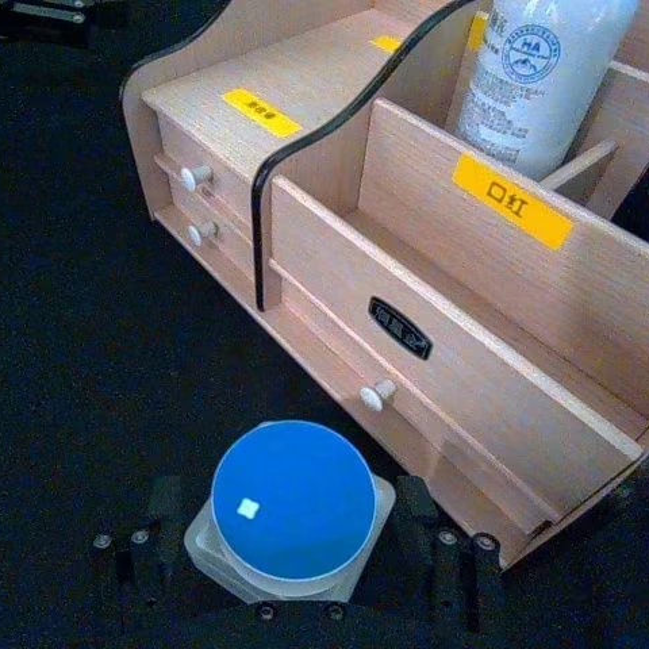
Width of the blue lid please. (in m) 0.052m
What's the z-distance of the bottle seen at x=548, y=50 from the camera (m)? 0.173m
